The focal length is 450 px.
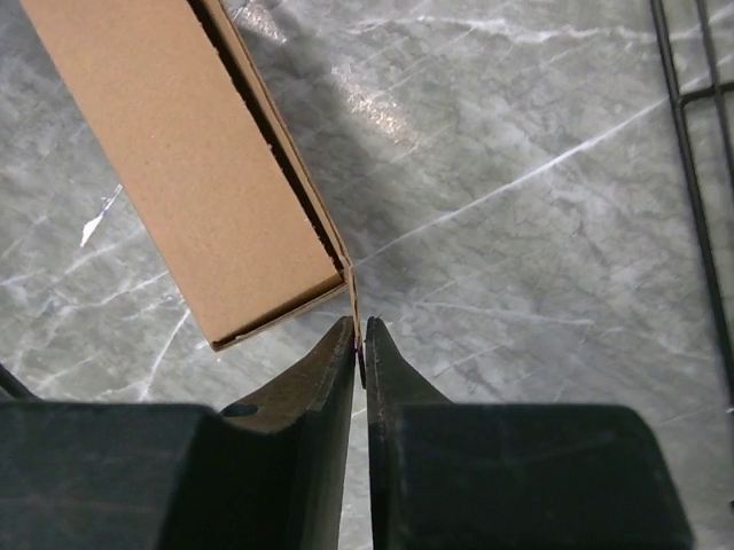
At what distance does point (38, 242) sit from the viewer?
0.281 meters

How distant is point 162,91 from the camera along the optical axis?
0.151 meters

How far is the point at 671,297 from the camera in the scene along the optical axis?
22.8cm

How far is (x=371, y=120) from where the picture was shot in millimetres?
242

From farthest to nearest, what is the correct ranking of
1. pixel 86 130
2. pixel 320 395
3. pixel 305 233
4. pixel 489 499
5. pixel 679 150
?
pixel 86 130 → pixel 679 150 → pixel 305 233 → pixel 320 395 → pixel 489 499

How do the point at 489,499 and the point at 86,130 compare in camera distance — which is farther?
the point at 86,130

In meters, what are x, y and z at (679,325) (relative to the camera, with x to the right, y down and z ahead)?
(0.156, 0.027, 0.229)

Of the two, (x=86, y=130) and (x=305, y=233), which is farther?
(x=86, y=130)

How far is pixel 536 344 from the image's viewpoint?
0.790ft

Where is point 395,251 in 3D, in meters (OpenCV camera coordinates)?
(0.011, -0.011, 0.247)

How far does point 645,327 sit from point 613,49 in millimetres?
140

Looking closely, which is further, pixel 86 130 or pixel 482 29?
pixel 86 130

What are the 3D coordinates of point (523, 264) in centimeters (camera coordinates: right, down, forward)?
(7.8, -0.4, 23.8)

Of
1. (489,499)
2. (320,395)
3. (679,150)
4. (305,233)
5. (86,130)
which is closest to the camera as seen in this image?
(489,499)

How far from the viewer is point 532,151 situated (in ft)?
0.758

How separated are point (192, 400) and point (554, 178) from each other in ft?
0.802

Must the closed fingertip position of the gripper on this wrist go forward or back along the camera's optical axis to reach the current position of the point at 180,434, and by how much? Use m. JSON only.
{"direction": "back", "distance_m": 0.110}

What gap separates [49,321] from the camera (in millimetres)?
285

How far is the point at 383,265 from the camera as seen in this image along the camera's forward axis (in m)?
0.249

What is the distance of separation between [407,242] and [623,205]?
0.111 m

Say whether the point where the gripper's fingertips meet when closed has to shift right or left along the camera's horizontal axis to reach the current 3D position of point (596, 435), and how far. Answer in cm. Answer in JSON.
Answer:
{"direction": "right", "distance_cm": 2.2}

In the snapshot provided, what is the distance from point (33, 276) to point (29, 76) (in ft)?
0.402

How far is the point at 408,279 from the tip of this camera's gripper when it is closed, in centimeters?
10.2

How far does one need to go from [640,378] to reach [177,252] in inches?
9.07

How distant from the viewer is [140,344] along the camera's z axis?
10.90 inches

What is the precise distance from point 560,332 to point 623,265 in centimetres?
4.7

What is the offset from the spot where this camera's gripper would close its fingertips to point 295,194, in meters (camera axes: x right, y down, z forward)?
(-0.022, -0.045, 0.005)
